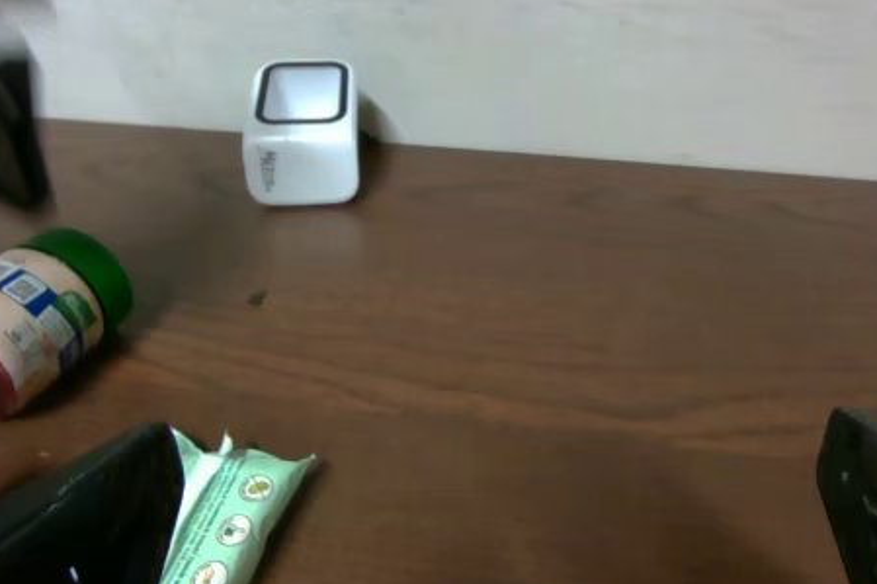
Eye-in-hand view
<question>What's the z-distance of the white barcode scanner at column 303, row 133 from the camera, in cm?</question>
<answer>Maybe 48.5 cm.</answer>
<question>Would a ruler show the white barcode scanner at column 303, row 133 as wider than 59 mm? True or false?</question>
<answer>True.</answer>
